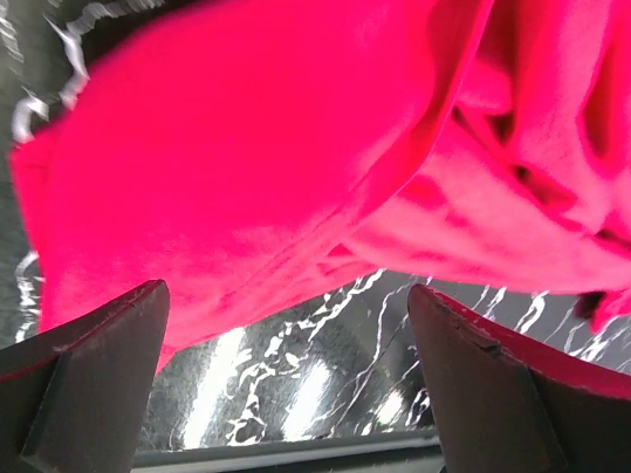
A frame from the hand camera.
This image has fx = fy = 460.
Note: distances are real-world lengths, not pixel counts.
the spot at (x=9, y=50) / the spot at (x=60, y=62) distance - 0.014 m
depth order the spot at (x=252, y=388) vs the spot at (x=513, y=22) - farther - the spot at (x=252, y=388)
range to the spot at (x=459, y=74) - 0.161 m
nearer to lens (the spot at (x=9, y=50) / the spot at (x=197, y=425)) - the spot at (x=9, y=50)
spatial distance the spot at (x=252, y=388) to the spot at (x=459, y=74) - 0.207 m
